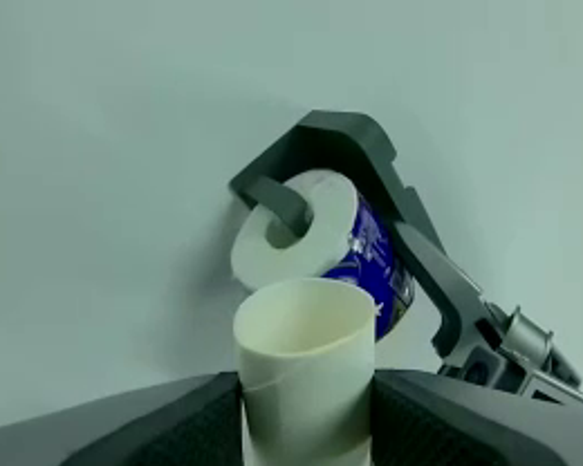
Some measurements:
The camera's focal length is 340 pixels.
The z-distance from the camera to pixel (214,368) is 33 cm.
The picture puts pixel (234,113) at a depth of 26 cm.
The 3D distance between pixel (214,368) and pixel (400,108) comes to 32 cm.
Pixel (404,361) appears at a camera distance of 45 cm.
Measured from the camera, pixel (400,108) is 31 cm away.
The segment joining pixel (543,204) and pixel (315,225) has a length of 49 cm.
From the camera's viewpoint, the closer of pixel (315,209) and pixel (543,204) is pixel (315,209).
